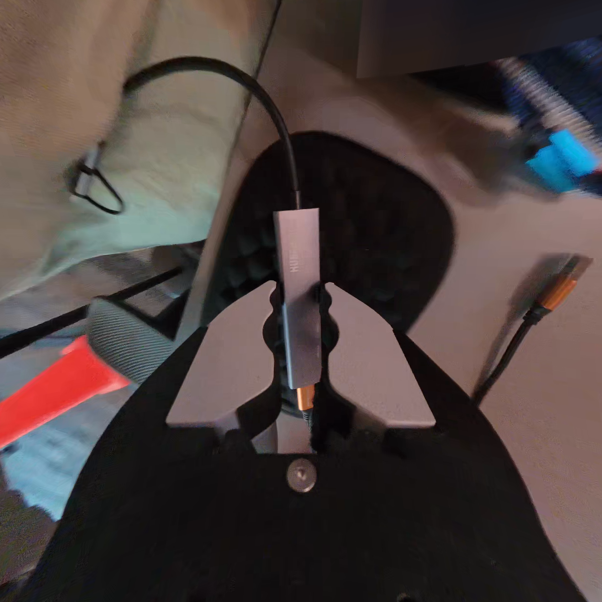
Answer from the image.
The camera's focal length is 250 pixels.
**Question:** How far does the camera sit from the orange plug at (306, 398)? Tell me briefly.
**Answer:** Looks like 157 mm.

**Question:** Find the distance between point (287, 396) and the camera. Tell me briefly.
**Answer:** It's about 185 mm away.

**Question:** Is point (601, 554) farther from the camera than the slim grey metal hub at (300, 293), or is it the other way around? Tell me briefly.
**Answer:** The farther one is point (601, 554).

**Question:** Camera-wise, point (197, 60) or point (431, 391), which is closer? Tell me briefly.
**Answer:** That would be point (431, 391).

